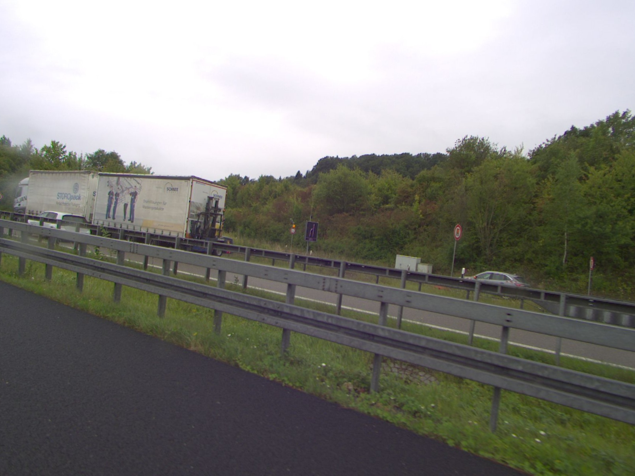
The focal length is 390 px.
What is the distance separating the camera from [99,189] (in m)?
23.6

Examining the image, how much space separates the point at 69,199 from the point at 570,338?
28.1m

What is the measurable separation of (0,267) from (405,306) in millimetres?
10879

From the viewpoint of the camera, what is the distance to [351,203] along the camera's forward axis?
191 ft

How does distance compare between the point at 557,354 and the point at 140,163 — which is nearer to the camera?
the point at 557,354

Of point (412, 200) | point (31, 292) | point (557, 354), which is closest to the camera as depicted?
point (557, 354)

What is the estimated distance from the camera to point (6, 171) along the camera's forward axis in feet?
179

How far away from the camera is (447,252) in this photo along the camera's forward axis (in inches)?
1412

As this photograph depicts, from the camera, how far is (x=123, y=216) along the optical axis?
71.3ft

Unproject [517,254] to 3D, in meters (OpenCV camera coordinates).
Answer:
(16.94, 1.33, 33.78)

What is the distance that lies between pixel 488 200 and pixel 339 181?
2773 centimetres

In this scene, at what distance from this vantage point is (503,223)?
34.0 m

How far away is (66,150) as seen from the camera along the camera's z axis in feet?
223

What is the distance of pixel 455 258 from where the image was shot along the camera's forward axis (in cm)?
3662

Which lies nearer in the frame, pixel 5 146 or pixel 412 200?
pixel 412 200

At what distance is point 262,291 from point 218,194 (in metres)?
11.5

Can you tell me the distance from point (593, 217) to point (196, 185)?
85.7 feet

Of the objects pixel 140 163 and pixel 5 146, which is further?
pixel 5 146

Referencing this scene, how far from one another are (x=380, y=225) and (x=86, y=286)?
35.0 meters

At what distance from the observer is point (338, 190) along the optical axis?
56.8 metres

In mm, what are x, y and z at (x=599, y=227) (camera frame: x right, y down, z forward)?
(19907, -734, 28367)

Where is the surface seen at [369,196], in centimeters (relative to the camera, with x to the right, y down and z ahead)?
(708, -542, 5392)

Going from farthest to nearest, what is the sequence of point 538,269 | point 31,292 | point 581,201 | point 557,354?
point 538,269, point 581,201, point 31,292, point 557,354
